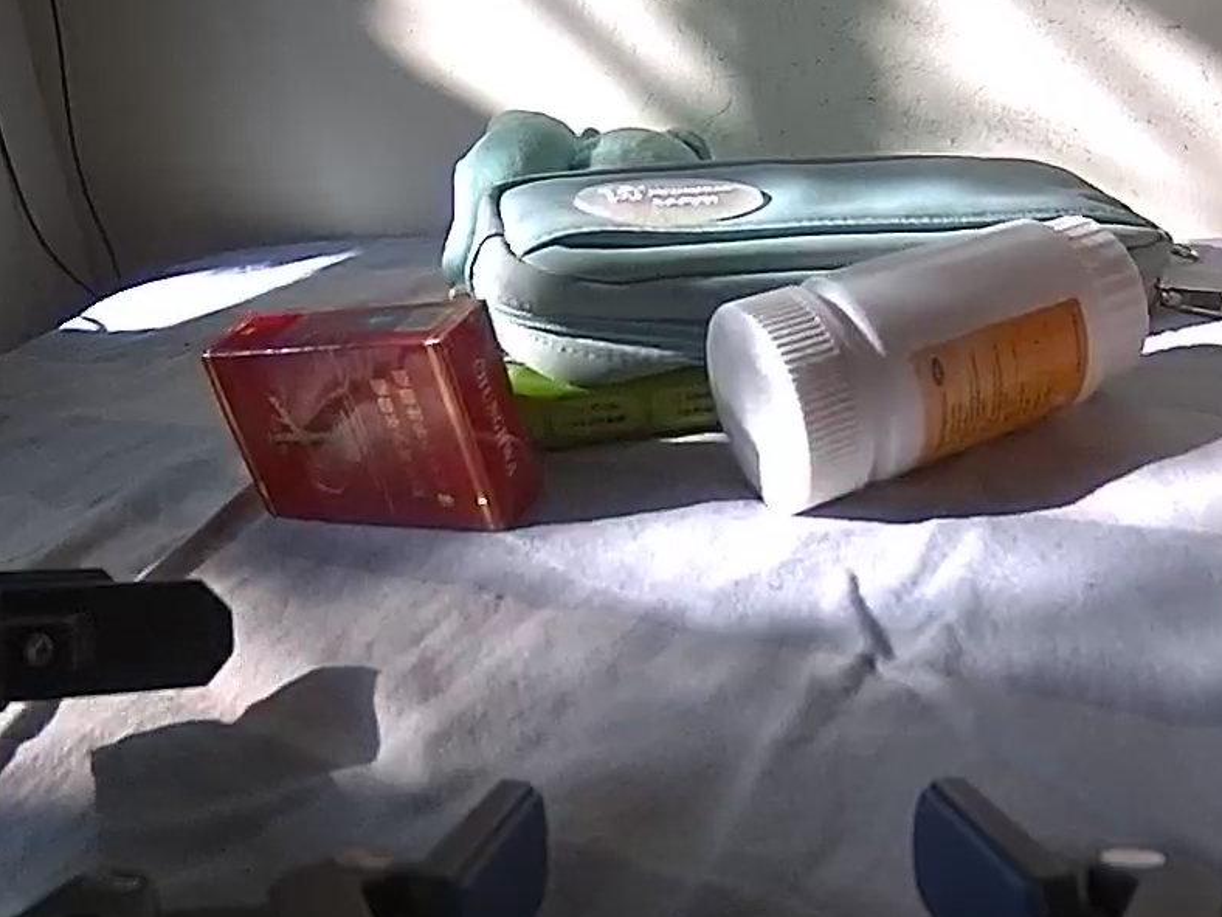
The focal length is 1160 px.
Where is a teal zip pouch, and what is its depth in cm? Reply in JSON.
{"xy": [600, 272], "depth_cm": 29.1}
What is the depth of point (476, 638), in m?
0.247
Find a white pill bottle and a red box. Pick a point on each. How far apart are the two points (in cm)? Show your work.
White pill bottle: pixel (850, 377), depth ≈ 24.7 cm
Red box: pixel (368, 413), depth ≈ 28.2 cm
Difference in the image plane ≈ 11.9 cm
Depth difference = 28.2 − 24.7 = 3.5 cm
Total distance = √(difference in the image plane² + depth difference²) = √(11.9² + 3.5²) = 12.4 cm
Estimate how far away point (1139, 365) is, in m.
0.316
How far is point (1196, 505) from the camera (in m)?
0.246
